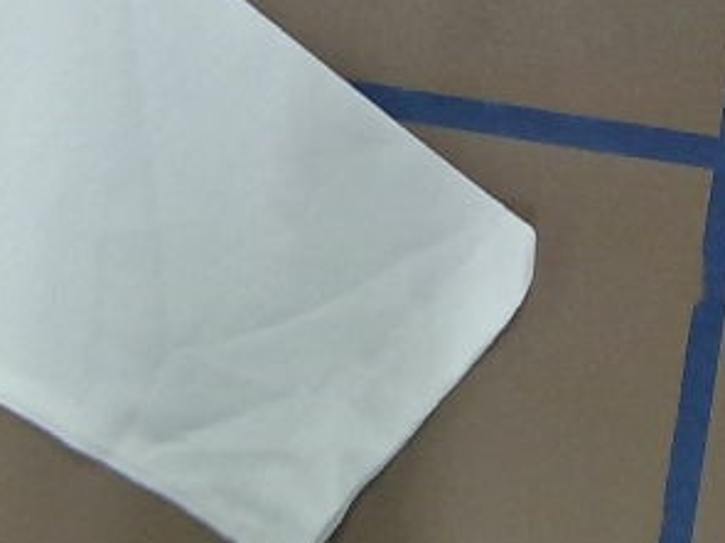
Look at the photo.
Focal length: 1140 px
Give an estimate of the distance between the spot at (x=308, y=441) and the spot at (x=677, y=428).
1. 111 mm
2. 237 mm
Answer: 1. 111 mm
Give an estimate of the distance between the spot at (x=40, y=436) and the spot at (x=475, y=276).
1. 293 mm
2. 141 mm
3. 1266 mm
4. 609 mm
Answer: 2. 141 mm
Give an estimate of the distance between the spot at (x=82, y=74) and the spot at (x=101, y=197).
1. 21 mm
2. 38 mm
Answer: 2. 38 mm
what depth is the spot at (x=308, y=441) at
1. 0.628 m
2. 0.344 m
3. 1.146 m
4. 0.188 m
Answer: 2. 0.344 m
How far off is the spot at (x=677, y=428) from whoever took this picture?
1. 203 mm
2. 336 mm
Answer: 2. 336 mm
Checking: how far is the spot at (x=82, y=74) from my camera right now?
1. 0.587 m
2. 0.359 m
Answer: 2. 0.359 m
